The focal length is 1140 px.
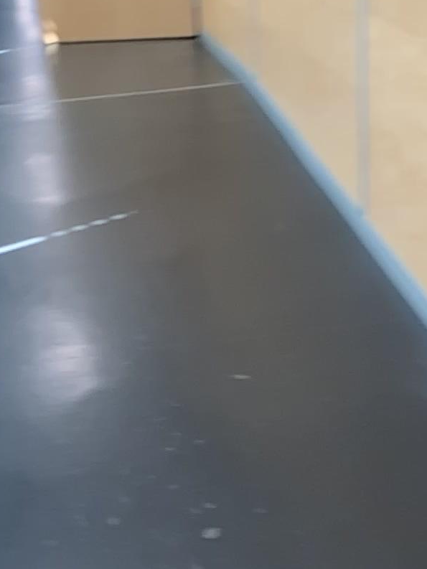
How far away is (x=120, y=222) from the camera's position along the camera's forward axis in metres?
3.92

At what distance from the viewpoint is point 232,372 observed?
117 inches

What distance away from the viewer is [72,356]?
10.1 ft

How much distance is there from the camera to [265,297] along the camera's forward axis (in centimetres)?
336

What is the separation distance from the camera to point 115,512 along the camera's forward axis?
248cm

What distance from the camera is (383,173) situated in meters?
3.42

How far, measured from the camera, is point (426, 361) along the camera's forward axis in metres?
2.99

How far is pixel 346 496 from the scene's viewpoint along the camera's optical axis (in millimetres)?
2503

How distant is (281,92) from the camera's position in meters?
4.55

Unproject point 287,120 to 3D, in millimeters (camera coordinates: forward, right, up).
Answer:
(4539, 292, 656)
